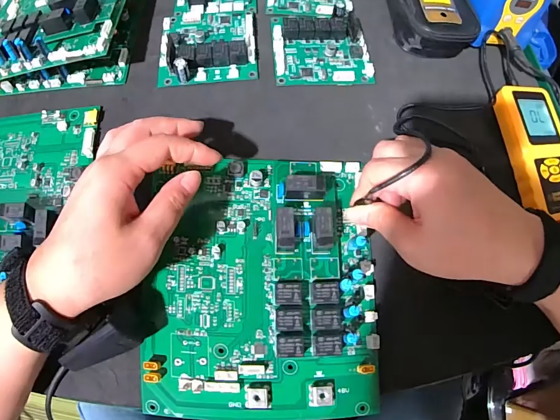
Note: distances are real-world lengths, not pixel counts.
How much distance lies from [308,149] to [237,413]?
21.7cm

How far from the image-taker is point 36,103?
0.316 meters

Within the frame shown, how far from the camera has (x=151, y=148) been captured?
0.702 feet

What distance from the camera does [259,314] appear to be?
271 mm

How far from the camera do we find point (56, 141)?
11.92 inches

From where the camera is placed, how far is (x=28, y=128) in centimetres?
30.2

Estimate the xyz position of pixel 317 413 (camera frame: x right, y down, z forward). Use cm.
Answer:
(2.2, 15.0, 24.9)

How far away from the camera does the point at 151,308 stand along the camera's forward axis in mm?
260

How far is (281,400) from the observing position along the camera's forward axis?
0.819ft

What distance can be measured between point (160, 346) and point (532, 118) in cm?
38.7

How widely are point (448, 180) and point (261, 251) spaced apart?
0.146 m

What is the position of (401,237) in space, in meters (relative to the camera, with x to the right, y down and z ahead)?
(0.076, 0.019, 0.232)

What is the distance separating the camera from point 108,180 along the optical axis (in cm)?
19.6

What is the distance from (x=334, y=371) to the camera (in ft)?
0.851

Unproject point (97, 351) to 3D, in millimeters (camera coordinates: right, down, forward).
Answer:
(-125, 98, 225)

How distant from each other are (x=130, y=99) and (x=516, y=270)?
1.112 feet
